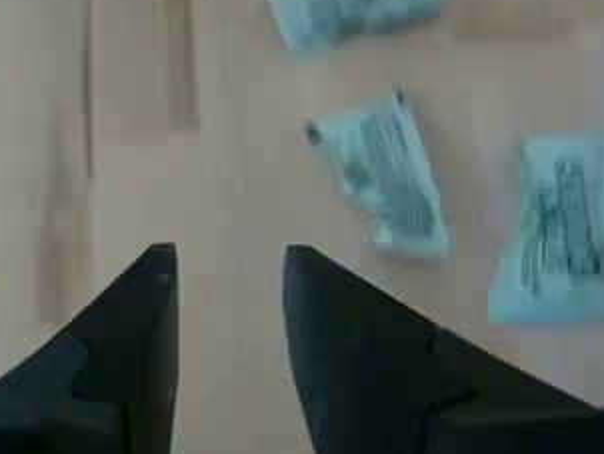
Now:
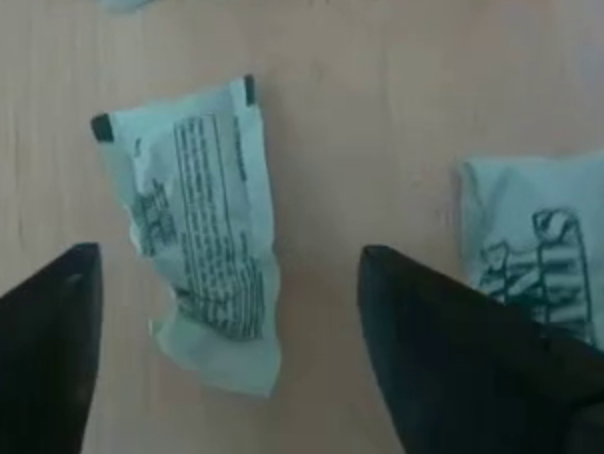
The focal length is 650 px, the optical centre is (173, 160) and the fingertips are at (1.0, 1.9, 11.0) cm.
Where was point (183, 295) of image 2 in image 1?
[383, 217]
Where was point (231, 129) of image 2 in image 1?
[393, 123]
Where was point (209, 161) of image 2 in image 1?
[384, 141]
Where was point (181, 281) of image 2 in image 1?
[382, 209]
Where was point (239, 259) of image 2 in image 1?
[413, 194]
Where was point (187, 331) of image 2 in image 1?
[391, 234]
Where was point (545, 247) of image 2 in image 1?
[562, 179]
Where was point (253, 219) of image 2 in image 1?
[416, 172]
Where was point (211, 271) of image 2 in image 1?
[398, 202]
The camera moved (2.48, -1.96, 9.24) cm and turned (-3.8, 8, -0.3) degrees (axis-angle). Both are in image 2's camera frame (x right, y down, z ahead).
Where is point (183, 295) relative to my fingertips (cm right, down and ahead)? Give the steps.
Same point in image 1: (383, 217)
Lens distortion: small
Without the rotation = (383, 217) rotated by (3.8, -8, 0.3) degrees = (286, 173)
Disparity in y = 173 - 295 = -122 px
Pixels from centre = 173 - 160 = 13 px
Depth = (focal length * move down - pixels from centre * move ahead) / disparity = (650 * (-1.96) - 13 * 9.24) / (-122) = (-1274 - 120.12) / (-122) = -1394.12 / (-122) = 11.4 cm
Right of the camera = (x - centre x) * depth / focal length = (183 - 173) * 11.4 / 650 = 0.2 cm
Down from the camera = (y - centre y) * depth / focal length = (295 - 160) * 11.4 / 650 = 2.4 cm
From the fingertips = (right, down, depth) - fingertips = (0.2, 2.4, 11.4) - (1.0, 1.9, 11.0) = (-0.8, 0.5, 0.4) cm
Between the fingers? yes
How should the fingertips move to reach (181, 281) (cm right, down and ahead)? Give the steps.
Same point in image 1: (382, 209)
Lens distortion: small
Without the rotation = (382, 209) rotated by (3.8, -8, 0.3) degrees = (285, 166)
Disparity in y = 166 - 281 = -115 px
Pixels from centre = 166 - 160 = 6 px
Depth = (focal length * move down - pixels from centre * move ahead) / disparity = (650 * (-1.96) - 6 * 9.24) / (-115) = (-1274 - 55.44) / (-115) = -1329.44 / (-115) = 11.6 cm
Right of the camera = (x - centre x) * depth / focal length = (181 - 173) * 11.6 / 650 = 0.1 cm
Down from the camera = (y - centre y) * depth / focal length = (281 - 160) * 11.6 / 650 = 2.2 cm
From the fingertips = (right, down, depth) - fingertips = (0.1, 2.2, 11.6) - (1.0, 1.9, 11.0) = (-0.9, 0.3, 0.6) cm
Between the fingers? maybe
